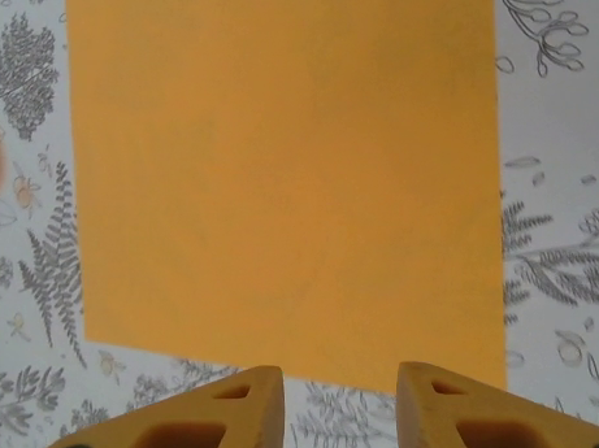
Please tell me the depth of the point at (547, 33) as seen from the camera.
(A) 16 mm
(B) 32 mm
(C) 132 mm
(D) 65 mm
(C) 132 mm
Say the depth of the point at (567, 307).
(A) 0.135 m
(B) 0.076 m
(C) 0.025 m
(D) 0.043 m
(A) 0.135 m
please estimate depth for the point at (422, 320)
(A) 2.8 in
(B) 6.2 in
(B) 6.2 in
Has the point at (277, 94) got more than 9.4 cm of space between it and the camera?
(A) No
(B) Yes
(B) Yes
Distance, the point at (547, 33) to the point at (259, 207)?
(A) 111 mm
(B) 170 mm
(A) 111 mm
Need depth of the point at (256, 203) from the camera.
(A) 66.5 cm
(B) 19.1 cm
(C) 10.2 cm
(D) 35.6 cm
(B) 19.1 cm
